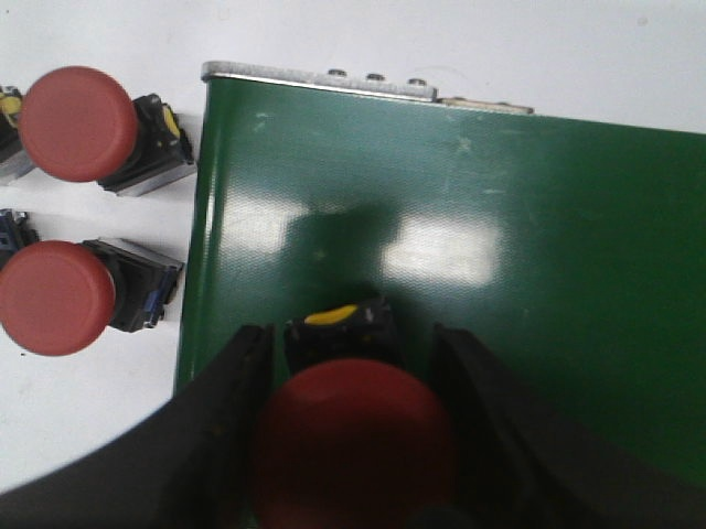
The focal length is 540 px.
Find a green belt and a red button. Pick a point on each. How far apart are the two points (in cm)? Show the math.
Green belt: pixel (495, 255), depth ≈ 18.7 cm
Red button: pixel (354, 445), depth ≈ 9.9 cm
Offset across the image ≈ 5.8 cm
Depth offset = 18.7 - 9.9 = 8.8 cm
Distance = √(offset across the image² + depth offset²) = √(5.8² + 8.8²) = 10.5 cm
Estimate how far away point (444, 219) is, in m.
0.187
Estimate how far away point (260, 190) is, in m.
0.187
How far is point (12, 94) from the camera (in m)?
0.226
